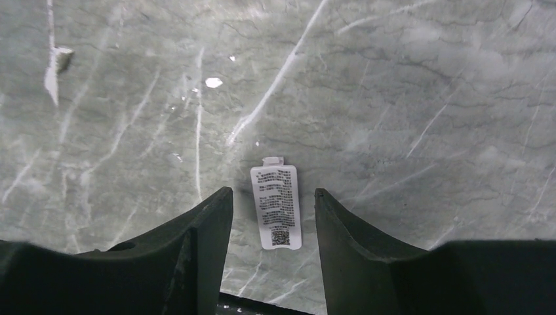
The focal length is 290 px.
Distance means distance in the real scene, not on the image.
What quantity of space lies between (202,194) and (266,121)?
58 millimetres

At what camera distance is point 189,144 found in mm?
155

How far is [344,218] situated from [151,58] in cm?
12.0

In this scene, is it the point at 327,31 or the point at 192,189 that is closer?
the point at 327,31

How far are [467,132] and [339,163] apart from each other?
0.07m

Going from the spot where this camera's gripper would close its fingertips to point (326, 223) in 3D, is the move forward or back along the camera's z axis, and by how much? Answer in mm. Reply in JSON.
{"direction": "back", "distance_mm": 47}

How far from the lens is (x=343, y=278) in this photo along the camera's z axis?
7.2cm

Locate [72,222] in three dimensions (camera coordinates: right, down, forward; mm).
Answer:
(-134, 42, 179)

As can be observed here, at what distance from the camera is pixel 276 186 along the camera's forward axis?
15.2 centimetres

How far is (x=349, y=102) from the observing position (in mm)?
141

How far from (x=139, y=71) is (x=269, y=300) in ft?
0.52

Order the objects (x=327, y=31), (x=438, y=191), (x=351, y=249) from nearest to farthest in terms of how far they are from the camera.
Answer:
(x=351, y=249)
(x=327, y=31)
(x=438, y=191)

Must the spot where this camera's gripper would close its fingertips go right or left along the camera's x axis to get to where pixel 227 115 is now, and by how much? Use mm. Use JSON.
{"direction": "left", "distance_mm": 23}

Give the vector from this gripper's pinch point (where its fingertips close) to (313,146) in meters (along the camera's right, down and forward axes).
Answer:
(0.021, -0.024, 0.001)

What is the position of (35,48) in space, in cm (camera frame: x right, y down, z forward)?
(-12.7, -5.5, 14.4)

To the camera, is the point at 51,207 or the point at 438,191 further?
the point at 51,207

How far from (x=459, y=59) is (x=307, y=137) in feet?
0.26

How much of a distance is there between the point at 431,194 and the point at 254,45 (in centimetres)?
12.1

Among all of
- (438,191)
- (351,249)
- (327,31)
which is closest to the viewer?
(351,249)

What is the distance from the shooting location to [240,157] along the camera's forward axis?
0.15m

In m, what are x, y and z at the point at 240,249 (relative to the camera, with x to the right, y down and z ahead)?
(-0.026, 0.057, 0.175)

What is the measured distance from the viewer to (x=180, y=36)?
0.449 ft

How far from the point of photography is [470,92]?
0.14 metres

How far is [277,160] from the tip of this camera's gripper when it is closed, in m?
0.02

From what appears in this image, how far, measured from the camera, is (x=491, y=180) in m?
0.15

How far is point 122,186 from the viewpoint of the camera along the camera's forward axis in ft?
0.55
